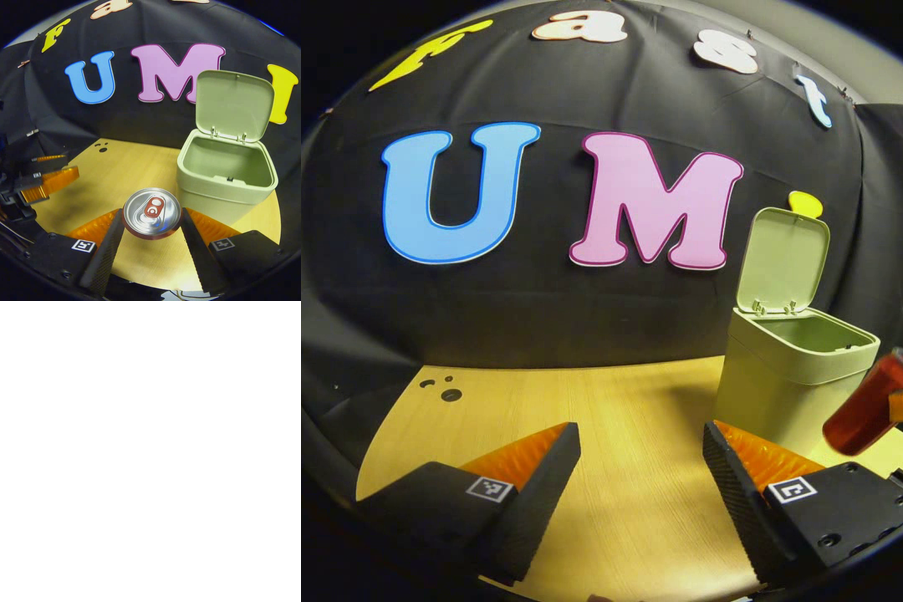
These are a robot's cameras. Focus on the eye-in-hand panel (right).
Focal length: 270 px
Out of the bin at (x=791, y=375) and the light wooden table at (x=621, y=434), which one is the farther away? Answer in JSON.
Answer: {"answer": "light wooden table"}
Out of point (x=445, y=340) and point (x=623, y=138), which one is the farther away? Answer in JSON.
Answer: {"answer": "point (x=445, y=340)"}
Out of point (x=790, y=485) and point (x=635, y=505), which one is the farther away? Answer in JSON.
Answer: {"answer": "point (x=635, y=505)"}
